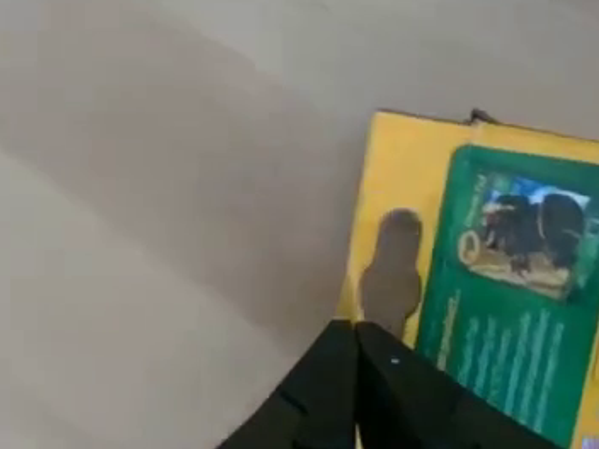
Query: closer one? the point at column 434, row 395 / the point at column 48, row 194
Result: point at column 434, row 395
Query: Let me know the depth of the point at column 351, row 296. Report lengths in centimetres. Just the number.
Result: 11.3
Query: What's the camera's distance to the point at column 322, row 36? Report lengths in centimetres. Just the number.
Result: 12.3
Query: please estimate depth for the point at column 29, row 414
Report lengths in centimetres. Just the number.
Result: 13.5
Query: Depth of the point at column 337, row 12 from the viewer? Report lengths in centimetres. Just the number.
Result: 12.2
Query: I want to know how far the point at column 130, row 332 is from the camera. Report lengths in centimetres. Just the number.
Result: 13.0
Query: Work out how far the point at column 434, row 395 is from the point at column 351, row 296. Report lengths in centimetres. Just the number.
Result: 4.3
